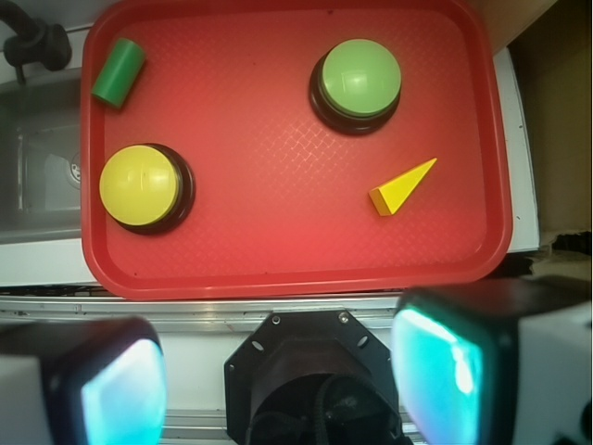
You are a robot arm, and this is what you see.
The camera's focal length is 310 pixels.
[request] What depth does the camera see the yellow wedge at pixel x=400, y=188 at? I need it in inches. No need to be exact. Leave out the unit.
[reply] 11
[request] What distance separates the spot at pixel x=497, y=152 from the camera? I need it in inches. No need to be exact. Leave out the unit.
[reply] 11
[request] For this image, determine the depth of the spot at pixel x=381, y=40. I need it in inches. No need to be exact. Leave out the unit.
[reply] 12
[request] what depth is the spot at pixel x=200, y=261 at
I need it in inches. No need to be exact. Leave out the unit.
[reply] 12
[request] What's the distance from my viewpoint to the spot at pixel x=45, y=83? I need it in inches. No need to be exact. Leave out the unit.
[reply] 12
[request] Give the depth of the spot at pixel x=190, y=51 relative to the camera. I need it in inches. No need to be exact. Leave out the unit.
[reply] 12
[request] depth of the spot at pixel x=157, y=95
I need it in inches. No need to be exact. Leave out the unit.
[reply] 12
